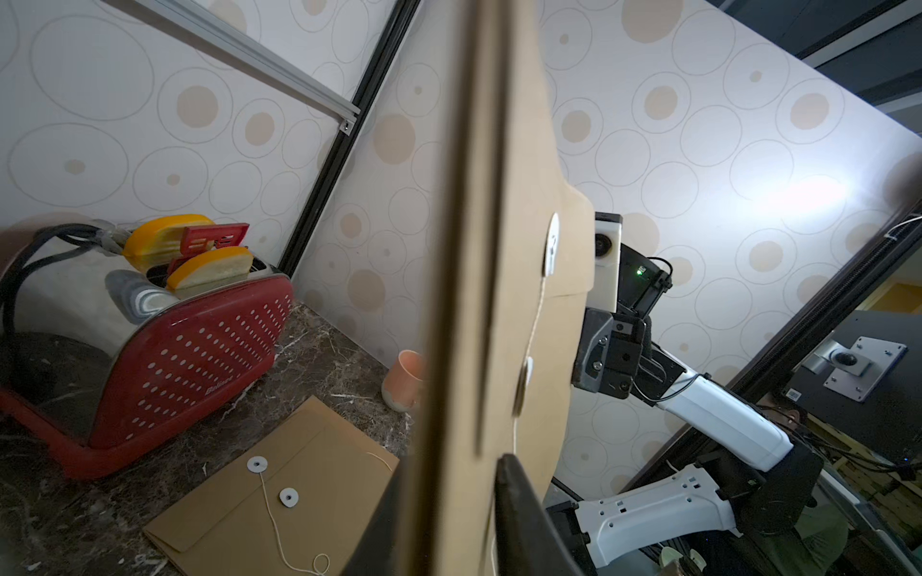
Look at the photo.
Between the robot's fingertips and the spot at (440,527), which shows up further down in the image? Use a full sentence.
In the image, the spot at (440,527) appears further down.
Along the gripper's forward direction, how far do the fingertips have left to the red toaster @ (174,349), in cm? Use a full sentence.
Along where the gripper points, the separation between its tips and the red toaster @ (174,349) is 20.8 cm.
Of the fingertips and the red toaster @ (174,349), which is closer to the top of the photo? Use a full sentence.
The red toaster @ (174,349) is nearer the top of the photo than the fingertips.
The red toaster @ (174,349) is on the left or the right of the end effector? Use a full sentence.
In the photo, the red toaster @ (174,349) is found to the left of the gripper.
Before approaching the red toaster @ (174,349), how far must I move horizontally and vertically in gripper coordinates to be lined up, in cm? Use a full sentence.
The alignment correction needed for the red toaster @ (174,349) in the gripper's own frame is 29.2 cm left and 11.6 cm down.
